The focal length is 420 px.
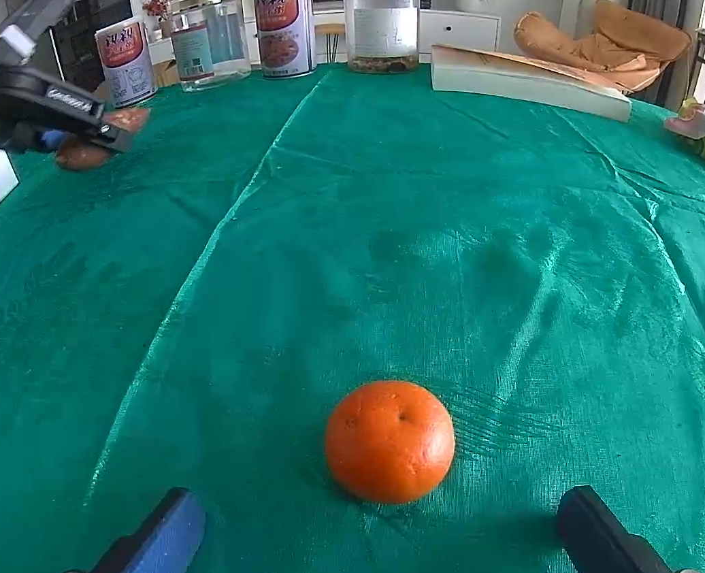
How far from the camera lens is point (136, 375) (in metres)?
0.143

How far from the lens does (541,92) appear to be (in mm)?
355

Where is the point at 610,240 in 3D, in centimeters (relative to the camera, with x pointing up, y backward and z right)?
(3.0, -19.0, 13.3)

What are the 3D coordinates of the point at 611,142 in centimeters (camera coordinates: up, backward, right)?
(13.5, -29.5, 21.4)

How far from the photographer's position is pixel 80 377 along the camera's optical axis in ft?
0.473

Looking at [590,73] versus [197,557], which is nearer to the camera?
[197,557]

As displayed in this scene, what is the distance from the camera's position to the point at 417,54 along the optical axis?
0.432 m

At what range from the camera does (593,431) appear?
114 millimetres

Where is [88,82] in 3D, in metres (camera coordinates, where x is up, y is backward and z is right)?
(1.779, -2.633, -2.120)

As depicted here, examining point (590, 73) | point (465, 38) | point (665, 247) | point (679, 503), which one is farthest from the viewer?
point (465, 38)

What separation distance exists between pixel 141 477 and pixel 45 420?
0.060 metres

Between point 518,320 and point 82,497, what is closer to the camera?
point 82,497

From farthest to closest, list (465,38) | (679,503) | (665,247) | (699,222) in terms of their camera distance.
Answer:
1. (465,38)
2. (699,222)
3. (665,247)
4. (679,503)

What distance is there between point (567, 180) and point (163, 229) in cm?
24.0

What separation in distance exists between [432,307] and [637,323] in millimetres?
90

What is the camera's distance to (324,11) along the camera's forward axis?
227.9 cm

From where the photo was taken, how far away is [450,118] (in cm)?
31.2

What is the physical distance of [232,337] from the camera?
0.501ft

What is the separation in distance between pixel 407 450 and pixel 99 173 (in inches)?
13.20

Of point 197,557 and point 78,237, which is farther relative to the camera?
point 78,237

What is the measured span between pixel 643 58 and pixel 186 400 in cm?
193.8

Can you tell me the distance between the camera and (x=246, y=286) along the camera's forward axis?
0.569 ft

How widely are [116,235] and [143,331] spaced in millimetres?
95
